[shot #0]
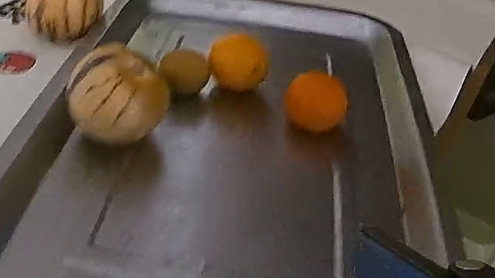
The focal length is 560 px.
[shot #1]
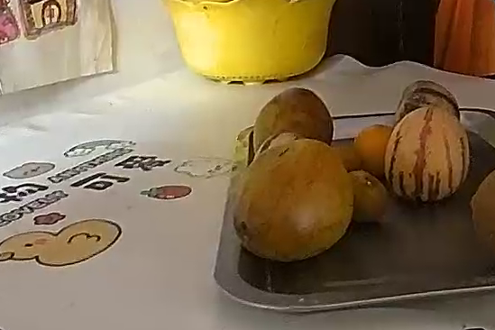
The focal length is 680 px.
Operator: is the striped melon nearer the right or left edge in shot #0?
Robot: Left
